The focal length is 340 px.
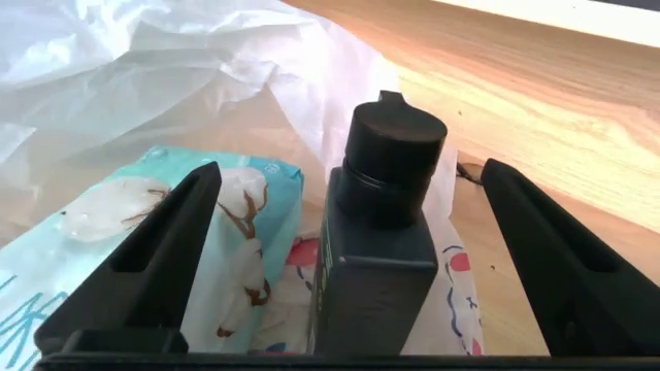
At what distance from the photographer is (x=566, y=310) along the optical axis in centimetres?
8.0

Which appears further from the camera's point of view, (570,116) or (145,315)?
(570,116)

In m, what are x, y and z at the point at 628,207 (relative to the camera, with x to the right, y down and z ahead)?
(0.280, 0.020, 0.311)

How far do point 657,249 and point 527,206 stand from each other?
334 mm

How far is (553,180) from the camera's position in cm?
33.8

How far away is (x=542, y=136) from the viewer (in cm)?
32.8

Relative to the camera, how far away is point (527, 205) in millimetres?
99

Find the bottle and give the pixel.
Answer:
(376, 227)

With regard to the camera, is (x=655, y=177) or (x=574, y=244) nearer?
(x=574, y=244)

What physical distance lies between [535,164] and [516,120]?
0.164ft

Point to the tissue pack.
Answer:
(107, 210)

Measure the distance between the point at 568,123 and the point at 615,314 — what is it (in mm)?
309

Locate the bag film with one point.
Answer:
[155,71]

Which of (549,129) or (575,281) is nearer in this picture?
(575,281)

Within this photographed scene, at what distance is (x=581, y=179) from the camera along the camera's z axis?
323 millimetres

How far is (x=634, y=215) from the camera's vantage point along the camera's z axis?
0.31 metres

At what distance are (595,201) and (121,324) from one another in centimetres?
39.7

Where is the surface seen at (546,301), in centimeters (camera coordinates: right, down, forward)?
(5.7, 3.0, 8.7)

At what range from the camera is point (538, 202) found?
99 millimetres

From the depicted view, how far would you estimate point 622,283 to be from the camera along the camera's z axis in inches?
2.88
